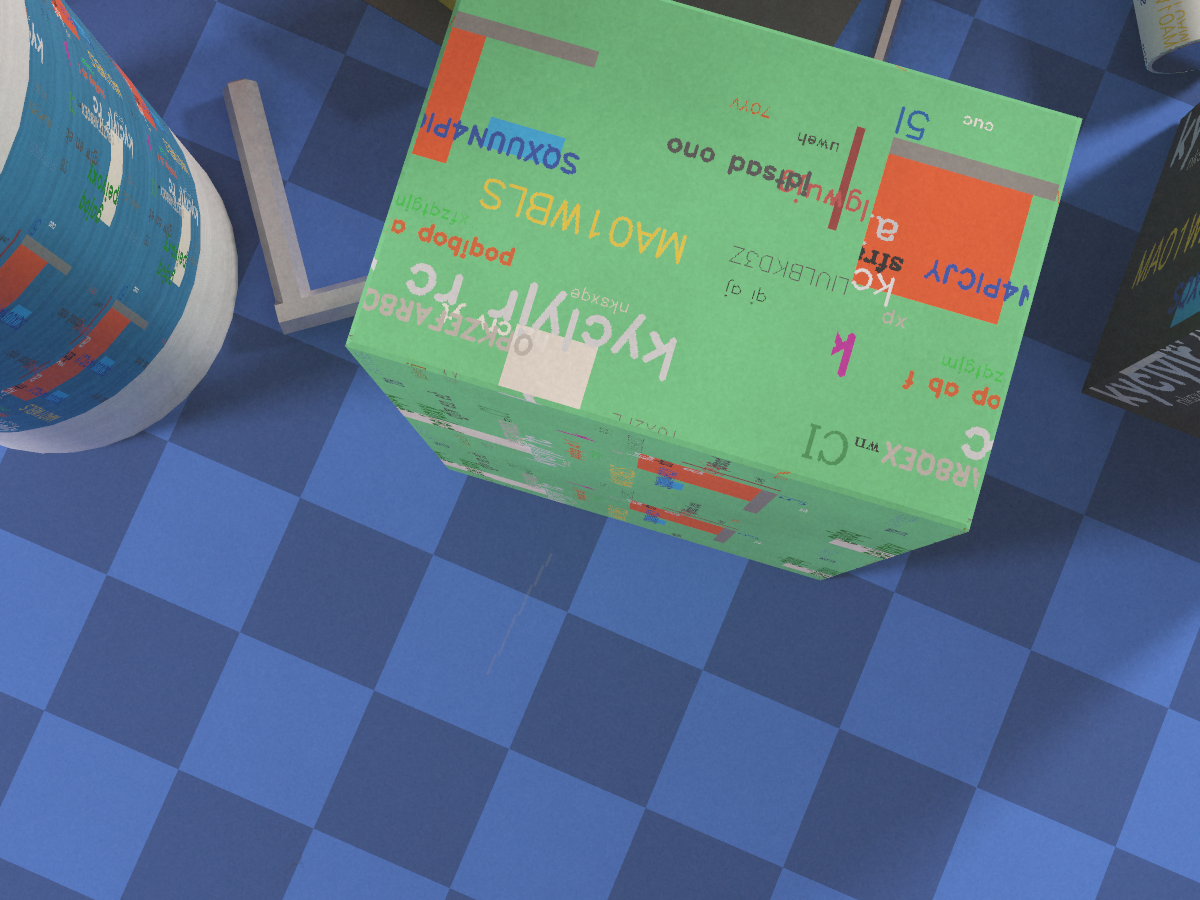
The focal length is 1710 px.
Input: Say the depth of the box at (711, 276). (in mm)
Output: About 249 millimetres.
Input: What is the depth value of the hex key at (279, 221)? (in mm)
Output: I'd say 417 millimetres.
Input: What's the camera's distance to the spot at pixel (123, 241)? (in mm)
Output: The depth is 329 millimetres.
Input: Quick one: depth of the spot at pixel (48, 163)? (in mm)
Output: Looks like 283 millimetres.
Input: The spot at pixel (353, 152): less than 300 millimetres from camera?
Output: no
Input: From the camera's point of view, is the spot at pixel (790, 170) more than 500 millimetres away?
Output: no
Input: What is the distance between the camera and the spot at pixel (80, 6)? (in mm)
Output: Somewhere near 431 millimetres.
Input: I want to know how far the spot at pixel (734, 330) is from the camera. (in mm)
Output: That's 248 millimetres.
